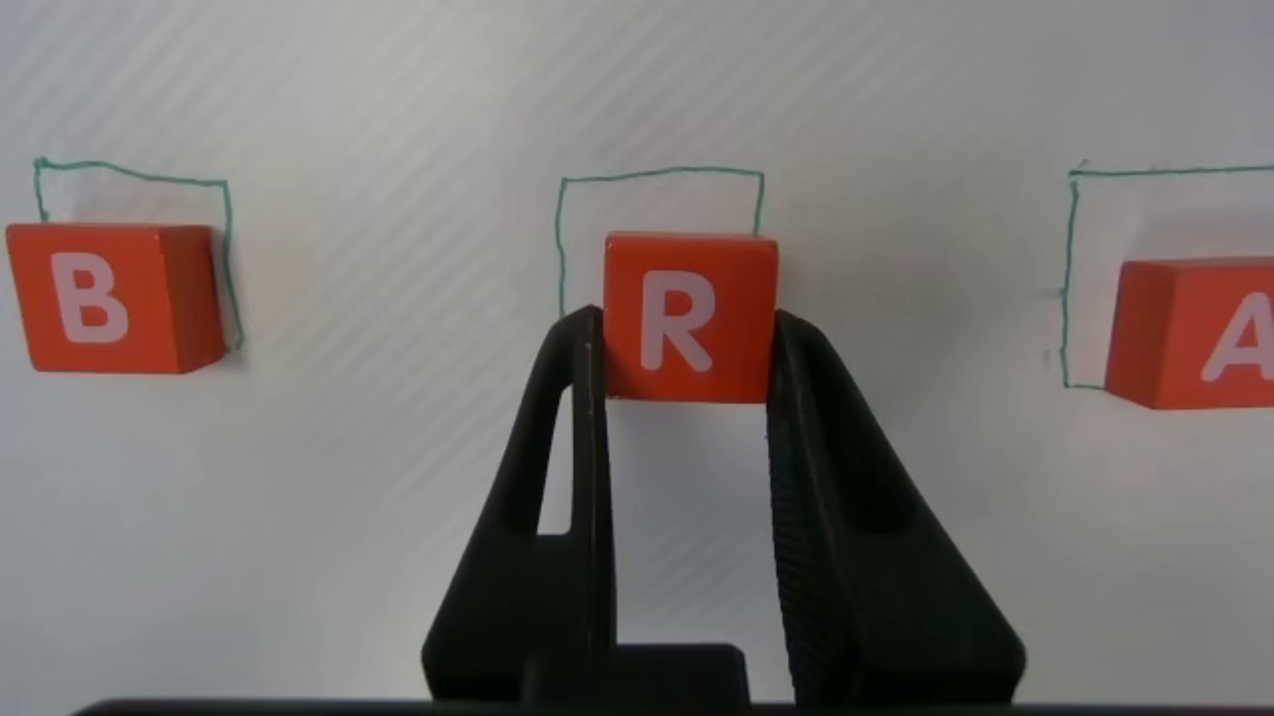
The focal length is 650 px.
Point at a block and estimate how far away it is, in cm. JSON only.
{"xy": [1203, 333], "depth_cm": 12.5}
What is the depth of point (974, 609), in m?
0.069
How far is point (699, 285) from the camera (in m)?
0.115
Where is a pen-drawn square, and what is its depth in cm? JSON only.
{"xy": [661, 209], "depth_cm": 13.3}
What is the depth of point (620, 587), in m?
0.154
